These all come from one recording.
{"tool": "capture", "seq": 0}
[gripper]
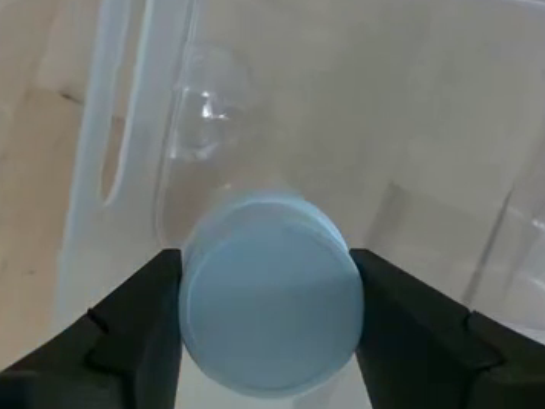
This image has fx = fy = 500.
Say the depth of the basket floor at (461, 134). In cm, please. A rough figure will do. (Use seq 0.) 19 centimeters
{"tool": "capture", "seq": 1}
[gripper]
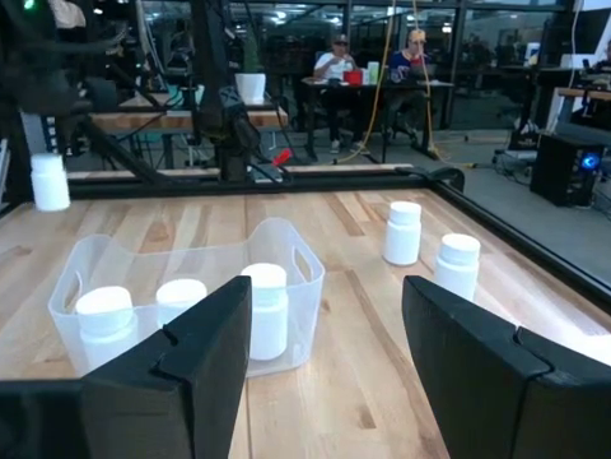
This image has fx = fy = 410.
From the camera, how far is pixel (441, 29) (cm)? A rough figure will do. 418 centimeters
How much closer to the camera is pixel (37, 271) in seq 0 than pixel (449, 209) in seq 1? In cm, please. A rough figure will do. 53 centimeters
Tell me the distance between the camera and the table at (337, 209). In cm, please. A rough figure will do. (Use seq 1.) 69 centimeters
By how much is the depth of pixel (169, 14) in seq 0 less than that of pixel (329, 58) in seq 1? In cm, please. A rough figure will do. 370 centimeters
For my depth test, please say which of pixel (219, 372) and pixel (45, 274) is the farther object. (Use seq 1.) pixel (45, 274)
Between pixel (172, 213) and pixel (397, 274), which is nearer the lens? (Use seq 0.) pixel (397, 274)
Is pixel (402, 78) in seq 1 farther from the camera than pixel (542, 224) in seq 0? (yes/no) yes
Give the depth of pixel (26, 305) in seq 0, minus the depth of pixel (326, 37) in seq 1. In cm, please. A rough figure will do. -390 centimeters
